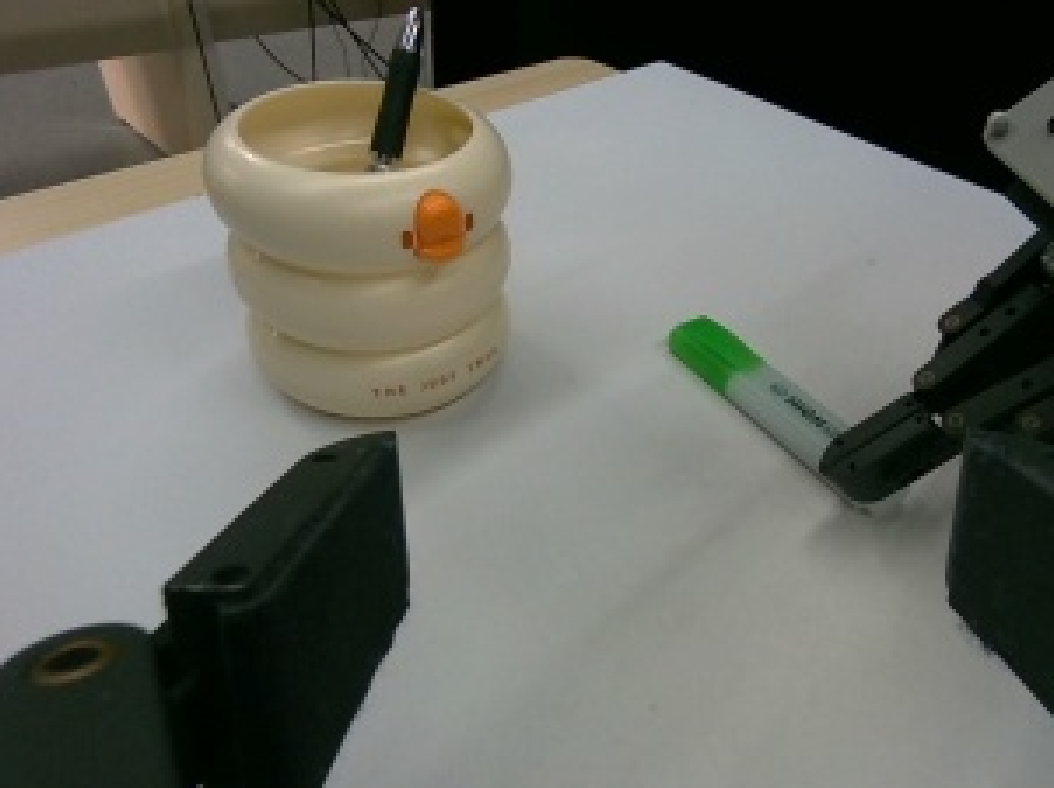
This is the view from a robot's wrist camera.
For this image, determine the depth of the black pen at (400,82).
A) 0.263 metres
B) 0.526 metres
A)
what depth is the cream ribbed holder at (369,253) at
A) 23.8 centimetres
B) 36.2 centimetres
A)
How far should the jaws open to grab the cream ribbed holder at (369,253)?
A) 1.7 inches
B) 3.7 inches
B)
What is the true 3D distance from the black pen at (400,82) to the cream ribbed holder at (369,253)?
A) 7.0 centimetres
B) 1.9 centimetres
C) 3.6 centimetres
A)
